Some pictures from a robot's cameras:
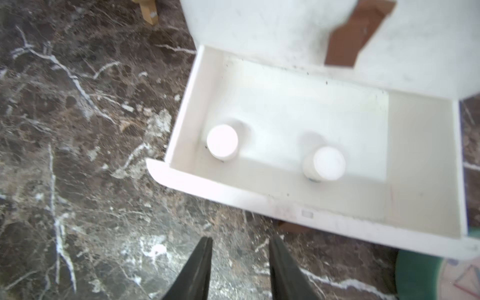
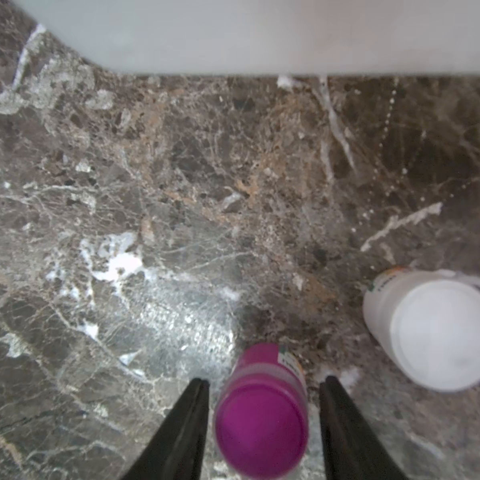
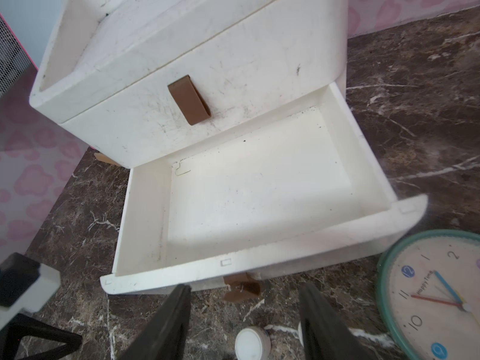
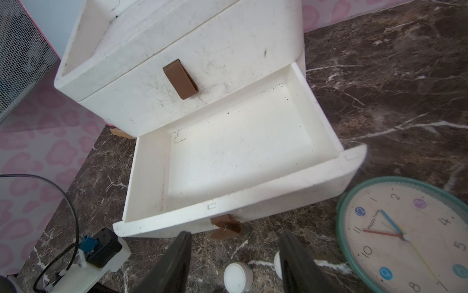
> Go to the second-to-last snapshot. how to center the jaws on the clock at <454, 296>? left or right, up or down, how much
right: 18.8 cm; down: 7.7 cm
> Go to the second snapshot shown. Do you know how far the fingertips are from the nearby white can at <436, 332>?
6.1 cm
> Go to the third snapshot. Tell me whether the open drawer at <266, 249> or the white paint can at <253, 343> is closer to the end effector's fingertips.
the open drawer
